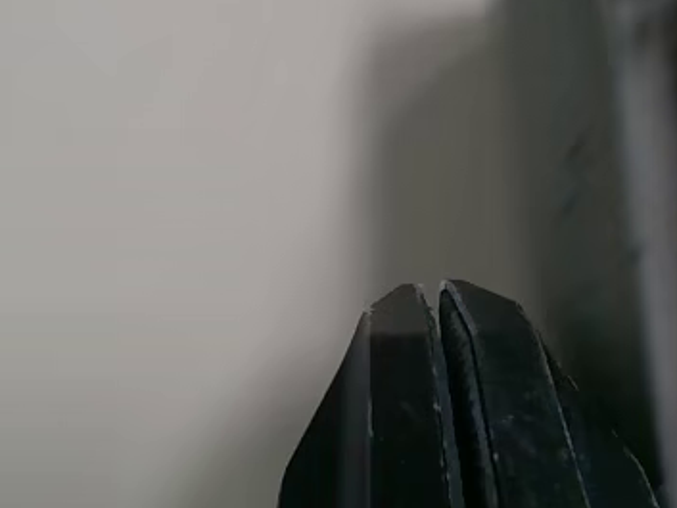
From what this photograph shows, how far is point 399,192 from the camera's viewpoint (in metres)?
0.140

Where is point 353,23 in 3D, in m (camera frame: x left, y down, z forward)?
(-0.003, -0.049, 0.159)

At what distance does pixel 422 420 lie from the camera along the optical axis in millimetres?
66

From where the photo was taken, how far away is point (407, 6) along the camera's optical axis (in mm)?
157

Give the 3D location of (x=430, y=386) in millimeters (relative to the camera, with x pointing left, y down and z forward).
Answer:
(-9, 12, 70)

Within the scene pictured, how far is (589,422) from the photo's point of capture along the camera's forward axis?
6.7cm

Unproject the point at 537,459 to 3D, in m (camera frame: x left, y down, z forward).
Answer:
(-0.017, 0.017, 0.062)

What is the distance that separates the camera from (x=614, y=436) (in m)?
0.066

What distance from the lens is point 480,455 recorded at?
64 millimetres

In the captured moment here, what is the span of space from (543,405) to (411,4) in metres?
0.112

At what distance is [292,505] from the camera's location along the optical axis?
63 mm

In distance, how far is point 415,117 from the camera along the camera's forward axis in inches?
5.76

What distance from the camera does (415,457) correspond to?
0.063m
